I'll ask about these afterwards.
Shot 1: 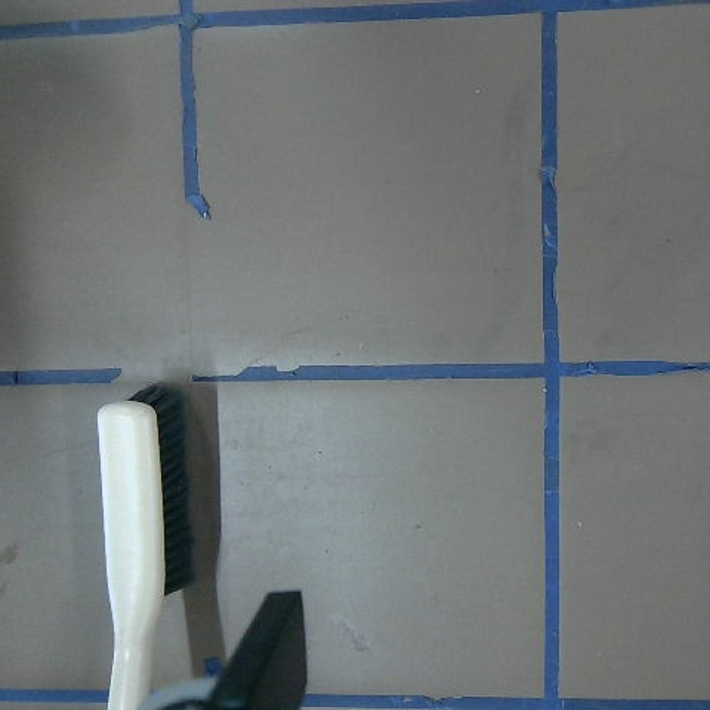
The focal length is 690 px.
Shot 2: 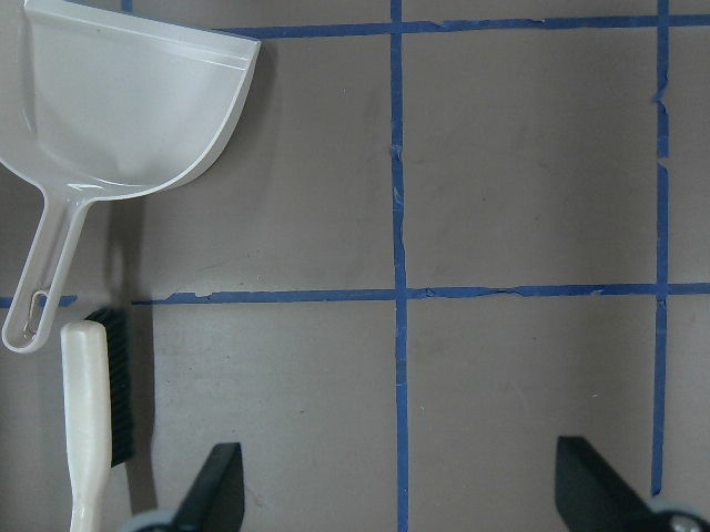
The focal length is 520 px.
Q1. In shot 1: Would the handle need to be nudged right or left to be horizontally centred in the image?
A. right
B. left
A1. A. right

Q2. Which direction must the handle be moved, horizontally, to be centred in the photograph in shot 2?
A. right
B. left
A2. A. right

